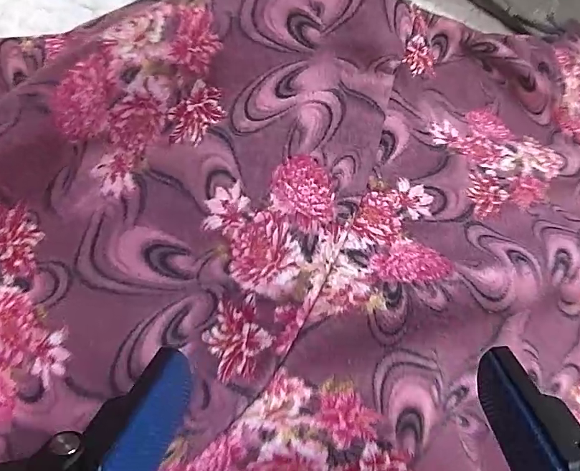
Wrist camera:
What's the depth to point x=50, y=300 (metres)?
The depth is 0.120m.

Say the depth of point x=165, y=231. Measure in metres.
0.136m, roughly.

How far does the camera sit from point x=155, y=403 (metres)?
About 0.090m.

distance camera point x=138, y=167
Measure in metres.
Close to 0.138m.

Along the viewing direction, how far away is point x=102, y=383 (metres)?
0.117m.

